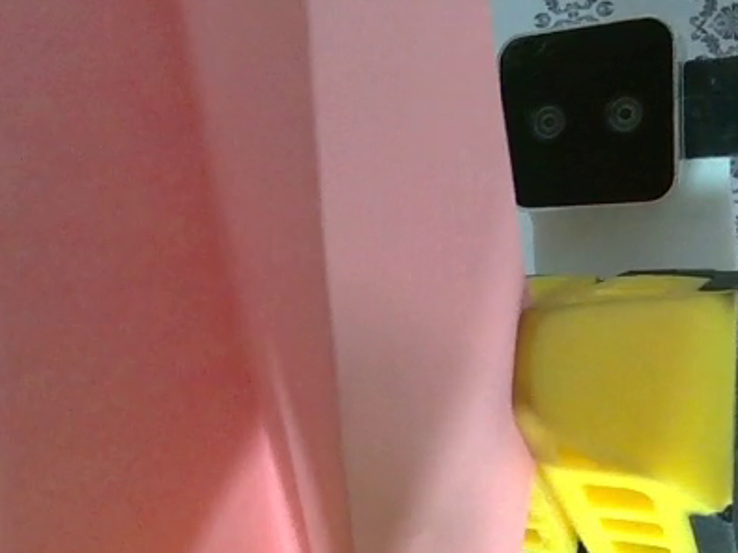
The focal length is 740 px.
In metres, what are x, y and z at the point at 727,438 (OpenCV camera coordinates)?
(0.049, 0.022, 0.095)

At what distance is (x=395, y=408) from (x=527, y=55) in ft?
0.395

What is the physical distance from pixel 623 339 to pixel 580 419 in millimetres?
13

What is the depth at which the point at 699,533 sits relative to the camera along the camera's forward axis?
10.4cm

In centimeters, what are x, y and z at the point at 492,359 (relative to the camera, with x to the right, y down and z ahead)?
(1.6, 1.1, 9.7)

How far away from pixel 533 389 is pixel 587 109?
0.325 feet

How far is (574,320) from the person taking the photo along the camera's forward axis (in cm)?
10.1

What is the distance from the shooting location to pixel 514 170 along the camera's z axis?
183 millimetres

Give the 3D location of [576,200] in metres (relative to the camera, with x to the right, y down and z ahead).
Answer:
(0.051, -0.018, 0.179)

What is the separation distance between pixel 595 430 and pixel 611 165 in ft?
0.315

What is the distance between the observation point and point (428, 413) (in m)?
0.089

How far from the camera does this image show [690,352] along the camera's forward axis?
0.321ft

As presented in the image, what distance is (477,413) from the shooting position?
0.095m

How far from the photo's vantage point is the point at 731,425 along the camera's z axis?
0.096 meters

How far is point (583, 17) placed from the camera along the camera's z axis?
666 mm

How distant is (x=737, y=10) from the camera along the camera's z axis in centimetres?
62.6

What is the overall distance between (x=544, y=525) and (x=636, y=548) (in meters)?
0.016
